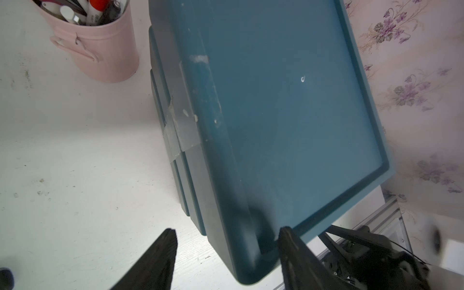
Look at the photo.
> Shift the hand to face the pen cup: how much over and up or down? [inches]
left: 6.1, up: 3.8
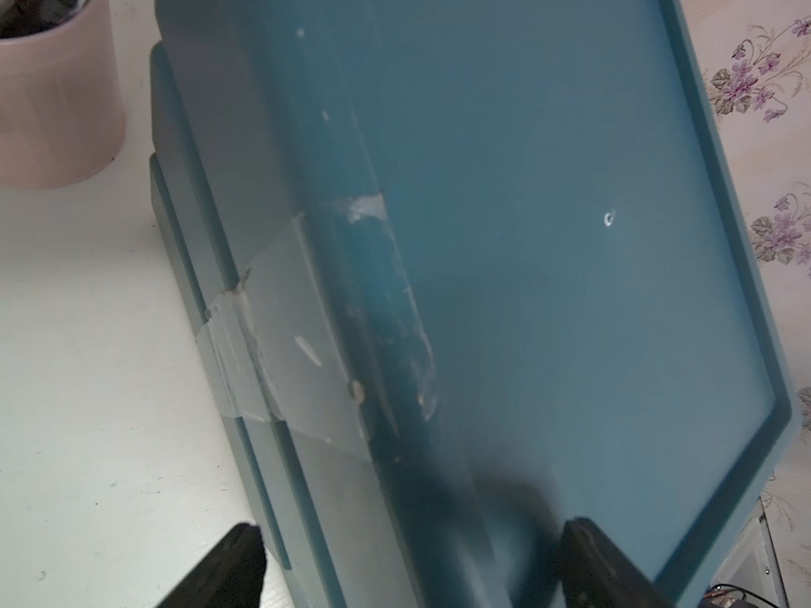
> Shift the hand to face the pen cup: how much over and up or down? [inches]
left: 6.3, up: 3.2
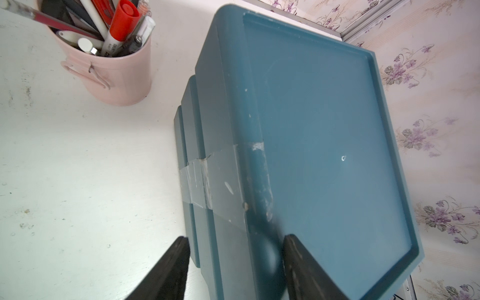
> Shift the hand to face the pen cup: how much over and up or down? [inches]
left: 5.7, up: 2.6
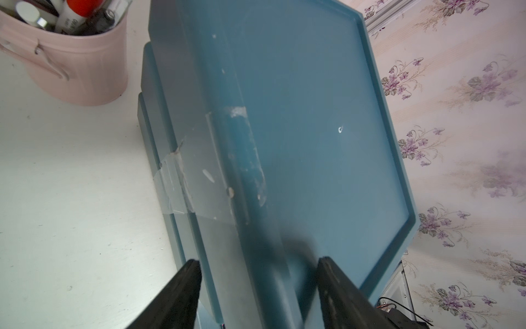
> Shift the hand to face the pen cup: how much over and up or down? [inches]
left: 6.5, up: 3.4
